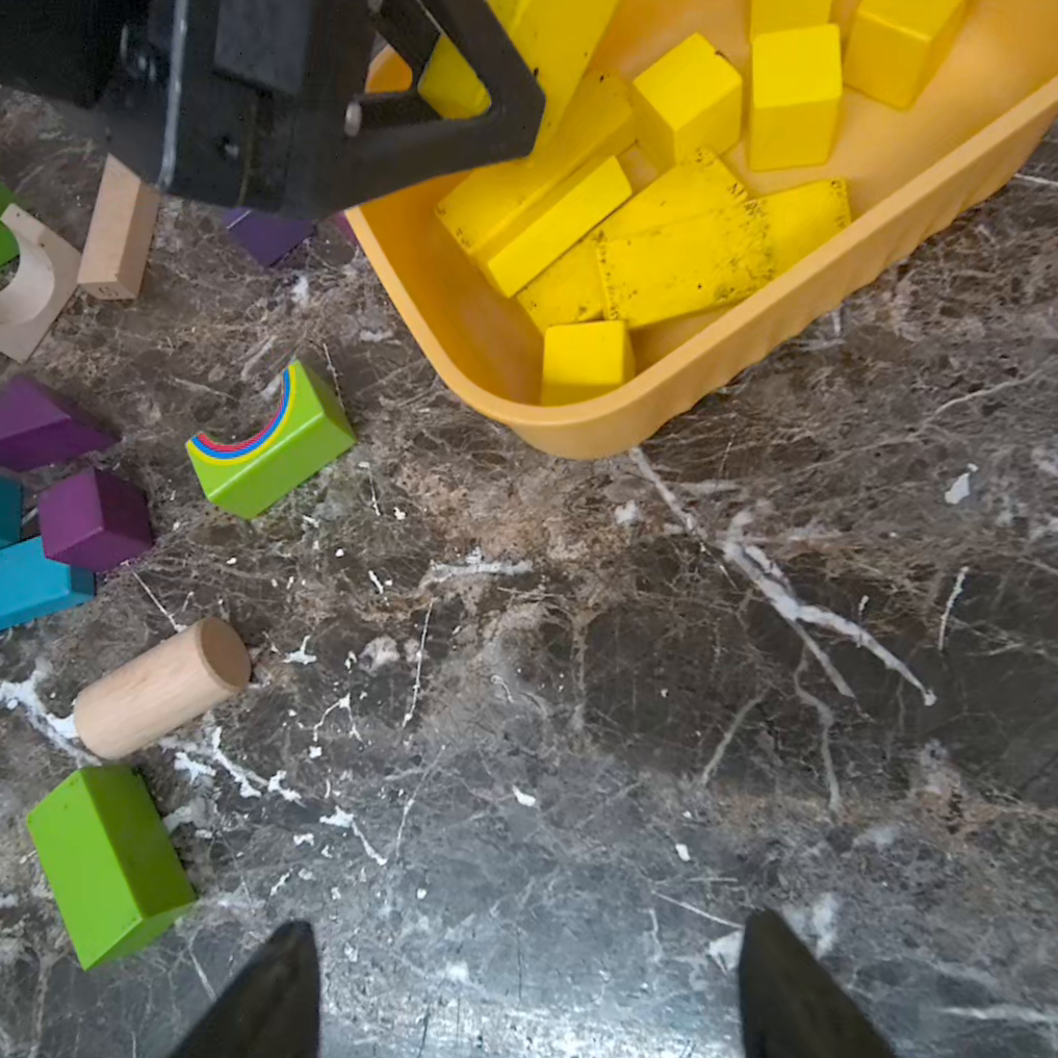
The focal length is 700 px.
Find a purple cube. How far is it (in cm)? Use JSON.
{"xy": [98, 536], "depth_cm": 28.9}
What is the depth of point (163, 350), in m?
0.336
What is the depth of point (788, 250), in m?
0.248
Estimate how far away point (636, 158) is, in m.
0.293
